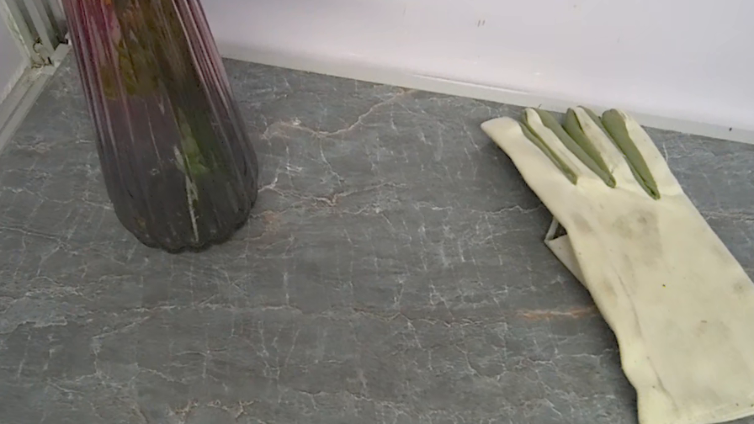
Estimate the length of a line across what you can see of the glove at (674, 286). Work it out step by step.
True size: about 23.9 cm
Edge pixels: (582, 109), (742, 417)
Apparent size = sqrt((742 - 582)^2 + (417 - 109)^2) = 347 px
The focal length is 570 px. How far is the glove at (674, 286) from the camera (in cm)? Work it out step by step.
Depth = focal length * true size / apparent size = 570 * 23.9 / 347 = 39.3 cm
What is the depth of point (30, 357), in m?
0.35
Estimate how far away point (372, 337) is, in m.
0.37
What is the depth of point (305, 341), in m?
0.37
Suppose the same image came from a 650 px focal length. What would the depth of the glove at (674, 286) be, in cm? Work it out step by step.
Depth = focal length * true size / apparent size = 650 * 23.9 / 347 = 44.8 cm
